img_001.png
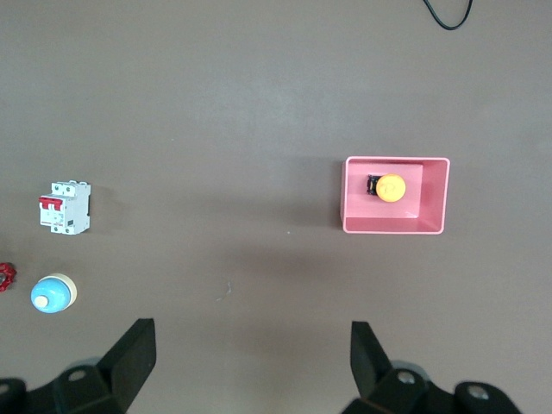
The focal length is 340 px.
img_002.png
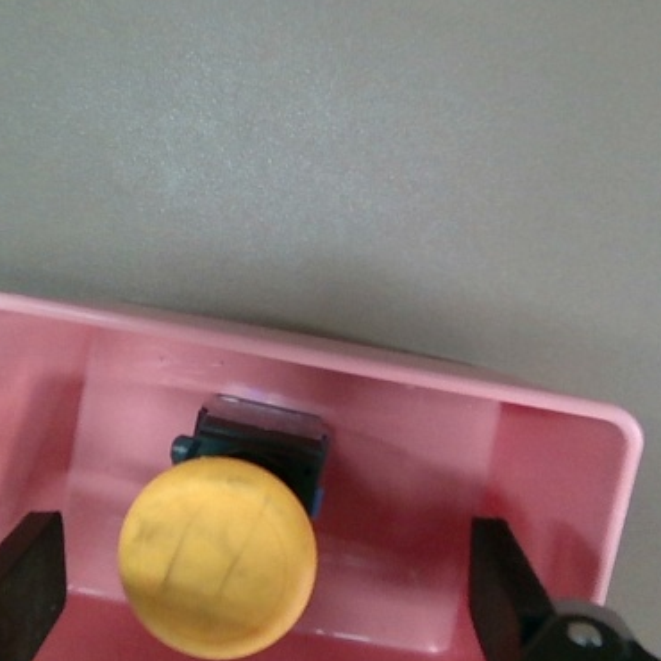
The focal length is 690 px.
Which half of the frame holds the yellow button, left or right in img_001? right
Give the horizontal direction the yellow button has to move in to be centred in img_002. right
